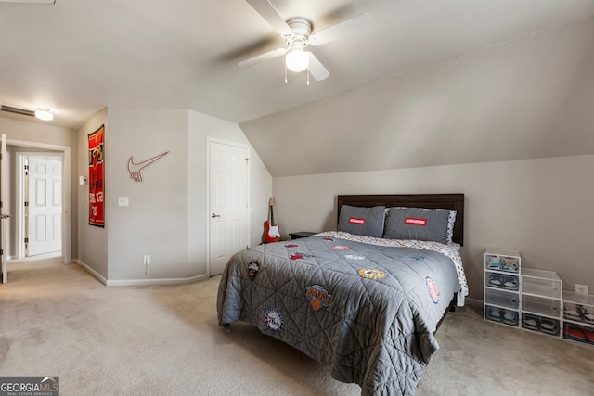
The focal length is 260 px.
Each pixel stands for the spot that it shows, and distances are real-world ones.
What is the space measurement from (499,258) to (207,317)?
289 cm

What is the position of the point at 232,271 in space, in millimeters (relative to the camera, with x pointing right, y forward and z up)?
(-555, 2264, -631)

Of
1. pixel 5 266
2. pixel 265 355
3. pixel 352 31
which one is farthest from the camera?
pixel 5 266

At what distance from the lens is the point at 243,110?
11.9 ft

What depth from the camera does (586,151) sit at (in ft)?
7.98

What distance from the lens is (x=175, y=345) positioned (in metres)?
2.08

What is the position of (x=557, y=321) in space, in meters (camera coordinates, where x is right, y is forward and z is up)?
(2.23, 2.26, -1.06)

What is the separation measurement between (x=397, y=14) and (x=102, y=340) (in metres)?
3.30

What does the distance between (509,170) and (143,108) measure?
445 centimetres

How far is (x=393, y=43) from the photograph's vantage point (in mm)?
2039

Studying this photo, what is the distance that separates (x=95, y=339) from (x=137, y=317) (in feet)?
1.34

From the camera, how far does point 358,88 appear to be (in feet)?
9.48

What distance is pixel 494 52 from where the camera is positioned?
6.99 ft

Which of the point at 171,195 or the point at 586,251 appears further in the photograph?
the point at 171,195

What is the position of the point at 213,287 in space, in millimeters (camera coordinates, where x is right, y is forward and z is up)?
(-1098, 3438, -1165)

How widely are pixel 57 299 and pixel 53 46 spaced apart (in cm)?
264

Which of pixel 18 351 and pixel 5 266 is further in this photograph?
pixel 5 266

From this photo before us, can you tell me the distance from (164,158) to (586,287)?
481cm

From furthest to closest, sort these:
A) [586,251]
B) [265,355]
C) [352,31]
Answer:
[586,251], [265,355], [352,31]

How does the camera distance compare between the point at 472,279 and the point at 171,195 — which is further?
the point at 171,195

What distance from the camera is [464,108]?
2635 mm

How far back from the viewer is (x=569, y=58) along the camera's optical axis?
203cm

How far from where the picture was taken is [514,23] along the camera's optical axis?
71.7 inches
